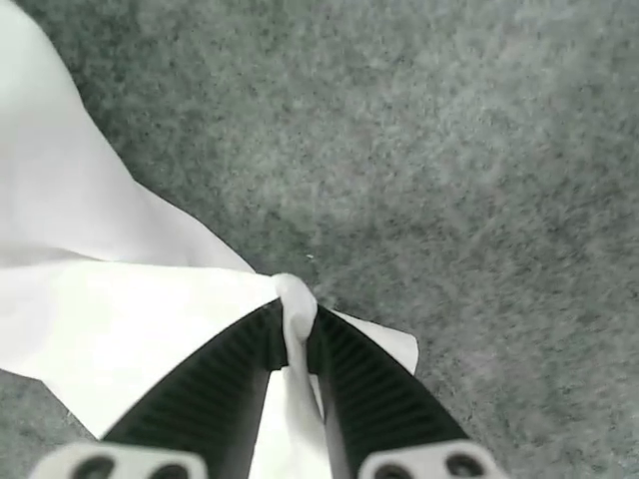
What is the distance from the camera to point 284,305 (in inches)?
5.16

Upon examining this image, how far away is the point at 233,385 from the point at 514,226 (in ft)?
0.394

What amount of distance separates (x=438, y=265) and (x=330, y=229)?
0.145 ft

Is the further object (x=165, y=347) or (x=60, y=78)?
(x=165, y=347)

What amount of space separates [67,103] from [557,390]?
216 mm

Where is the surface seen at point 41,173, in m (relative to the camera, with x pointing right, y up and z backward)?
(-0.089, 0.021, -0.140)

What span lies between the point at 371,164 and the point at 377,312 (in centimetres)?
6.0

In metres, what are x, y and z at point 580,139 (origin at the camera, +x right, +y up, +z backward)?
(0.087, 0.035, -0.157)

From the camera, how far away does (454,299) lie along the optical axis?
178 mm

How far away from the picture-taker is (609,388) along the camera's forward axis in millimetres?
195

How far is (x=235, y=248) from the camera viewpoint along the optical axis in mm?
165

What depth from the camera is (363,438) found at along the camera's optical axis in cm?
8.3

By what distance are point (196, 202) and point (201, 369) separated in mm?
77

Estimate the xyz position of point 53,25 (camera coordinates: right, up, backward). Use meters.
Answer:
(-0.086, 0.067, -0.139)

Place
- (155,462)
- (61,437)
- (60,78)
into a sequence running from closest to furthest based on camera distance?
(155,462), (60,78), (61,437)

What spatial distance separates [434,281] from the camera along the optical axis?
0.175 meters

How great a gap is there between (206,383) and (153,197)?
0.081m

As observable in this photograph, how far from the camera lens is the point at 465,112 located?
0.501 ft

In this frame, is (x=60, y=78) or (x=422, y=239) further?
(x=422, y=239)

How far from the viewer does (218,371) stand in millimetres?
99

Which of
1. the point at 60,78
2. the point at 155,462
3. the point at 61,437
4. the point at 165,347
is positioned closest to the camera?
the point at 155,462

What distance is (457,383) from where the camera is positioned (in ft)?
0.631
